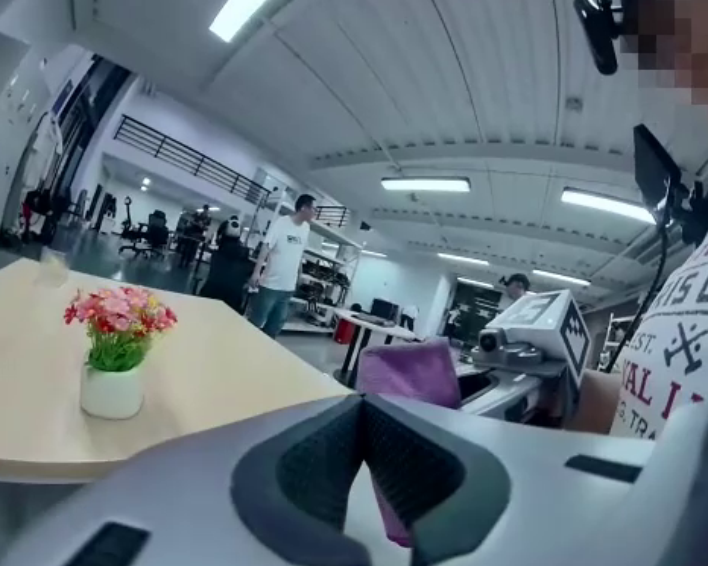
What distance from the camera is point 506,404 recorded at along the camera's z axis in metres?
0.13

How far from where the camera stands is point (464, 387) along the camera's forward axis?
198 mm

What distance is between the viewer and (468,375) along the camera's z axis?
198 millimetres

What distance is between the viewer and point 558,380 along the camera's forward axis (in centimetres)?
15.5

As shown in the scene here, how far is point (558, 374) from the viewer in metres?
0.15

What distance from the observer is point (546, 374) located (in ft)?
0.50
